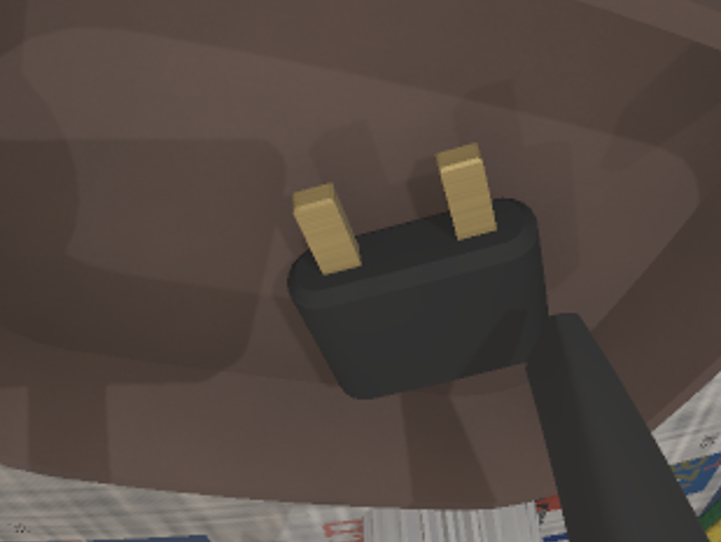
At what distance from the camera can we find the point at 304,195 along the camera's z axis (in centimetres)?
11.7

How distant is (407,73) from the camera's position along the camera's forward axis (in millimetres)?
109

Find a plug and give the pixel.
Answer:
(421, 286)

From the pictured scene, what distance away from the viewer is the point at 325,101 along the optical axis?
0.112m

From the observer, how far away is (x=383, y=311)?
0.426 feet

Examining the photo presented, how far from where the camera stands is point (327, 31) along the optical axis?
10.2cm

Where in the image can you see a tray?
(288, 59)

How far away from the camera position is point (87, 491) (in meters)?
0.213
